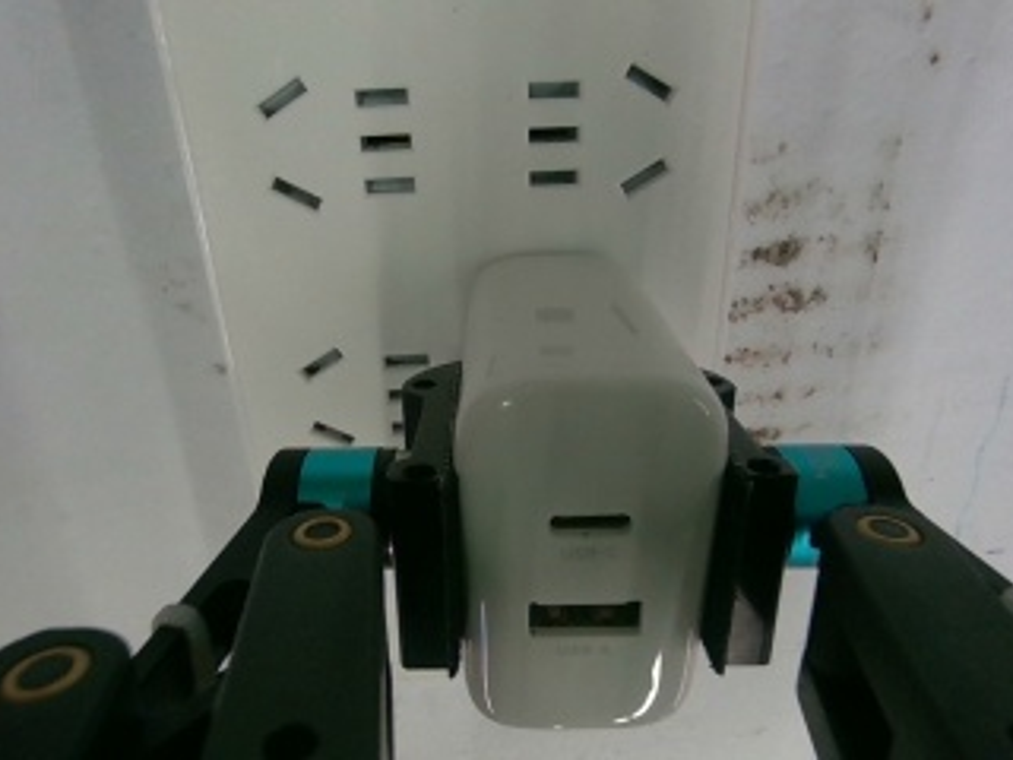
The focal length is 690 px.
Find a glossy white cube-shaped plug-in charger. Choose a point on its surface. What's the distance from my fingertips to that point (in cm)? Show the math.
Where the fingertips would meet: pixel (544, 419), depth ≈ 11.2 cm
Glossy white cube-shaped plug-in charger: pixel (590, 441), depth ≈ 7.1 cm
Ahead = object depth - fingertip depth = 7.1 - 11.2 = -4.1 cm
Right of the fingertips ≈ 0.2 cm
Down from the fingertips ≈ 0.0 cm
Straight-line distance = sqrt(ahead^2 + right^2 + down^2) = sqrt((-4.1)^2 + 0.2^2 + 0.0^2) = 4.1 cm
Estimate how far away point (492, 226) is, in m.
0.109
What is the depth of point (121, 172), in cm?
12.8
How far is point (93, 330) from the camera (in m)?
0.141
